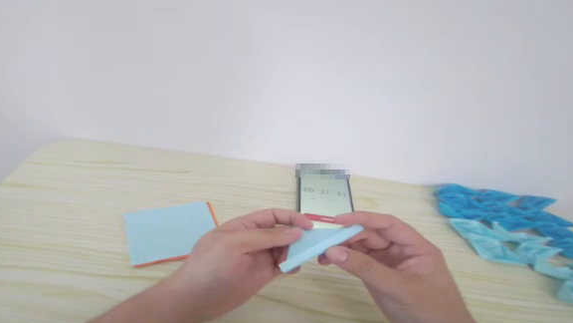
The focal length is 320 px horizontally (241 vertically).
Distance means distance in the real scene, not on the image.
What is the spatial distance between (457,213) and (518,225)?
0.08m

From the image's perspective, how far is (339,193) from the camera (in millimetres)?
453

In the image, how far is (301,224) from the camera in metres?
0.29

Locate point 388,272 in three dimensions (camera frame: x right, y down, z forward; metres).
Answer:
(0.075, 0.112, 0.250)

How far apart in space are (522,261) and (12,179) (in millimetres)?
650

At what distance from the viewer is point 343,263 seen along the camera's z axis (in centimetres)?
25.7

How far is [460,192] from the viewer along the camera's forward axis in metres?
0.51

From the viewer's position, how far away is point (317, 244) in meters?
0.27

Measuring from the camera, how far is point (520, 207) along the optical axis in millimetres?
517

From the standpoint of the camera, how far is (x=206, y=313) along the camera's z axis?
0.742 feet

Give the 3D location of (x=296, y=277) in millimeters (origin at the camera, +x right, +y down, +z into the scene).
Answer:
(9, 163, 333)

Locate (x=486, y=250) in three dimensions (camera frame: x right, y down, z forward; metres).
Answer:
(0.246, 0.149, 0.434)

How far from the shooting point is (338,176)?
0.47 metres

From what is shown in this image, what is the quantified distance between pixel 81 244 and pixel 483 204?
0.53 m

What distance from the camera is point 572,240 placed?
48.3 cm
